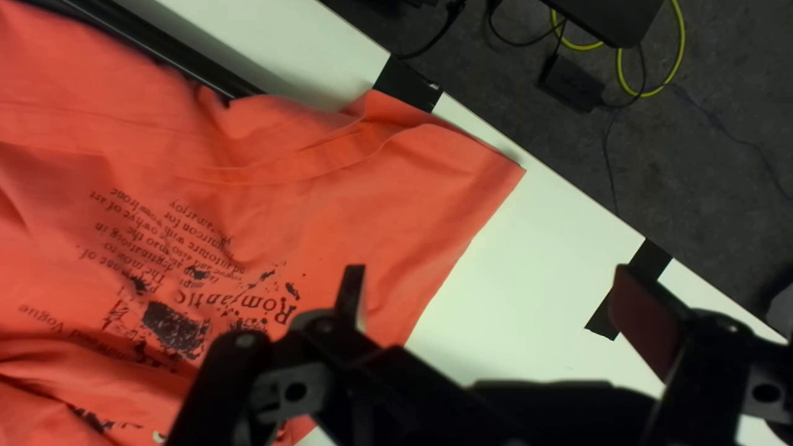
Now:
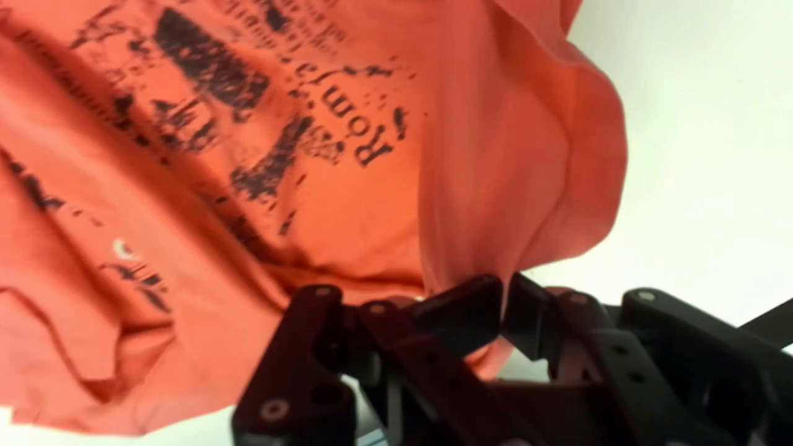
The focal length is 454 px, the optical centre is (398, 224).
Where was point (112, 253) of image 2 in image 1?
[152, 441]
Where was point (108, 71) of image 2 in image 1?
[127, 333]
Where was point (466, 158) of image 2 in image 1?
hidden
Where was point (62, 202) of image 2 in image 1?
[112, 422]
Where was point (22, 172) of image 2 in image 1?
[83, 413]
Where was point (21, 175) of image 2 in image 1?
[83, 415]
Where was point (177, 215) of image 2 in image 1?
hidden
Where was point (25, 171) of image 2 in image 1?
[85, 412]
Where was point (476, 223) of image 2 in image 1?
hidden
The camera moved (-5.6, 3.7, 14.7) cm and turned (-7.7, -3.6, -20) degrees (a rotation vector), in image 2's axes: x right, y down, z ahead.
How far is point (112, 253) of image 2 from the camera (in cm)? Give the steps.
Match in image 1: (152, 441)
Lens distortion: small
With the camera's turn undone = (152, 441) rotated by (7.7, 3.6, 20) degrees = (152, 282)
Shift in x = 152 - 112 = 40 px
Pixels from centre = 152 - 398 = -246 px
Depth = (focal length * move right - pixels from centre * move ahead) / shift = (454 * (-5.6) - (-246) * 14.7) / 40 = (-2542.4 - (-3616.2)) / 40 = 1073.8 / 40 = 26.8 cm
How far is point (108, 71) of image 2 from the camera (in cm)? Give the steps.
Match in image 1: (127, 333)
Lens distortion: small
With the camera's turn undone = (127, 333) rotated by (7.7, 3.6, 20) degrees = (157, 179)
Shift in y = 179 - 71 = 108 px
Pixels from centre = 179 - 224 = -45 px
Depth = (focal length * move down - pixels from centre * move ahead) / shift = (454 * 3.7 - (-45) * 14.7) / 108 = (1679.8 - (-661.5)) / 108 = 2341.3 / 108 = 21.7 cm
